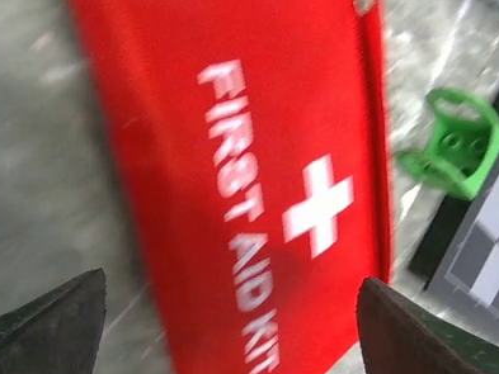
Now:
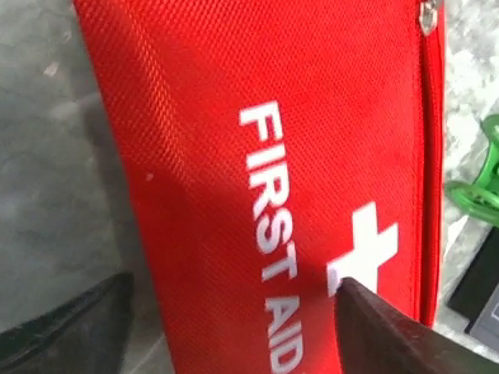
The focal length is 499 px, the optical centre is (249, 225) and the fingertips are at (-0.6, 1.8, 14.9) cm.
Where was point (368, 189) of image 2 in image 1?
[321, 144]
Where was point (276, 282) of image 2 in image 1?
[239, 222]
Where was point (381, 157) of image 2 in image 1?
[331, 116]
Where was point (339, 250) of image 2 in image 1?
[297, 197]
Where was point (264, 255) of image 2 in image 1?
[227, 198]
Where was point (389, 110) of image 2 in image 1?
[335, 77]
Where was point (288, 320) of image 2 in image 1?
[253, 258]
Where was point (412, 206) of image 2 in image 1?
[361, 162]
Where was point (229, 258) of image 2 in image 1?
[197, 202]
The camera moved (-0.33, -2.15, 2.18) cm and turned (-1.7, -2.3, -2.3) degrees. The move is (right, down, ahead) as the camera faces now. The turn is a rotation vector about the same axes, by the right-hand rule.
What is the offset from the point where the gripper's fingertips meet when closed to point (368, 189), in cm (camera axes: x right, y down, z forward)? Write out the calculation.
Same point in image 1: (321, 144)
Lens distortion: small
With the camera's turn undone = (321, 144) rotated by (1.7, 2.3, 2.3) degrees = (346, 132)
Disparity in y = 132 - 189 = -57 px
Pixels from centre = 132 - 225 = -93 px
Depth = (focal length * move down - pixels from centre * move ahead) / disparity = (499 * (-2.15) - (-93) * 2.18) / (-57) = (-1072.85 - (-202.74)) / (-57) = -870.11 / (-57) = 15.3 cm
Right of the camera = (x - centre x) * depth / focal length = (368 - 249) * 15.3 / 499 = 3.6 cm
Down from the camera = (y - centre y) * depth / focal length = (189 - 225) * 15.3 / 499 = -1.1 cm
Offset = (right, down, depth) - fingertips = (3.6, -1.1, 15.3) - (-0.6, 1.8, 14.9) = (4.2, -2.9, 0.4) cm
Is that point where the fingertips would close? no
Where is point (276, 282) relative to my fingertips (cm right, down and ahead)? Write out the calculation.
Same point in image 1: (239, 222)
Lens distortion: small
With the camera's turn undone = (239, 222) rotated by (1.7, 2.3, 2.3) degrees = (259, 207)
Disparity in y = 207 - 282 = -75 px
Pixels from centre = 207 - 225 = -18 px
Depth = (focal length * move down - pixels from centre * move ahead) / disparity = (499 * (-2.15) - (-18) * 2.18) / (-75) = (-1072.85 - (-39.24)) / (-75) = -1033.61 / (-75) = 13.8 cm
Right of the camera = (x - centre x) * depth / focal length = (276 - 249) * 13.8 / 499 = 0.7 cm
Down from the camera = (y - centre y) * depth / focal length = (282 - 225) * 13.8 / 499 = 1.6 cm
Offset = (right, down, depth) - fingertips = (0.7, 1.6, 13.8) - (-0.6, 1.8, 14.9) = (1.3, -0.2, -1.1) cm
Is that point where the fingertips would close? maybe
